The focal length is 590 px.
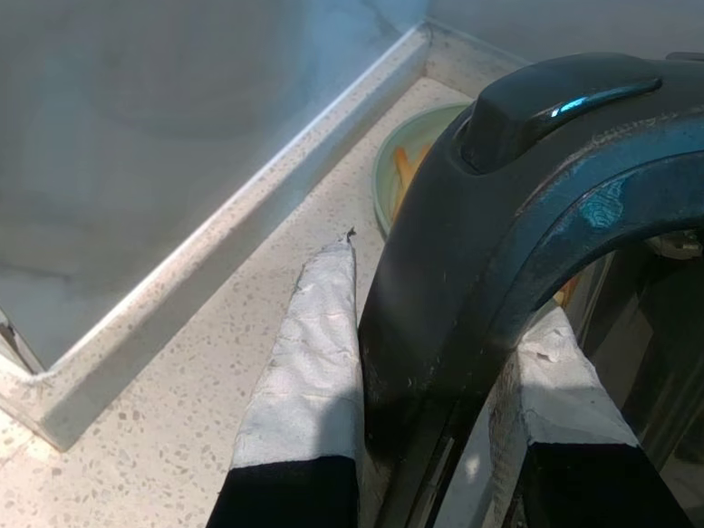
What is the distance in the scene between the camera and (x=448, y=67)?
500mm

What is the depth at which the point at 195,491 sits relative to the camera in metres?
0.304

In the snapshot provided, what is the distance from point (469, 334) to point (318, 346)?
0.025 metres

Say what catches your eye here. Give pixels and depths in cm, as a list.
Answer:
- handle (418,337): 9.9 cm

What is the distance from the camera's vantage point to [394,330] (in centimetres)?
10.4

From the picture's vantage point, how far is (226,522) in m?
0.070

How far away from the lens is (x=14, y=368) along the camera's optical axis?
0.289 m

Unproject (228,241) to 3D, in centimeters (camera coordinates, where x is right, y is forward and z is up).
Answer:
(-7.5, 36.6, 1.3)

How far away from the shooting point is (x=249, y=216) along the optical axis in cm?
37.5

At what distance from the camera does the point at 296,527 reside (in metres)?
0.070

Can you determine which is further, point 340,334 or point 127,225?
point 127,225

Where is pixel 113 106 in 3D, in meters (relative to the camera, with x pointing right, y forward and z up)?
(-0.099, 0.250, 0.065)

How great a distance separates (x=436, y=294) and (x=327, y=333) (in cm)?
2.0

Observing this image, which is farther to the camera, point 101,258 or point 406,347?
point 101,258

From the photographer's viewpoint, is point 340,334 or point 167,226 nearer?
point 340,334

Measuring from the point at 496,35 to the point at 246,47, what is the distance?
228mm

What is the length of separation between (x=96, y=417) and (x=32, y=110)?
176mm

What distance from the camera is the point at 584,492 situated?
2.83 inches
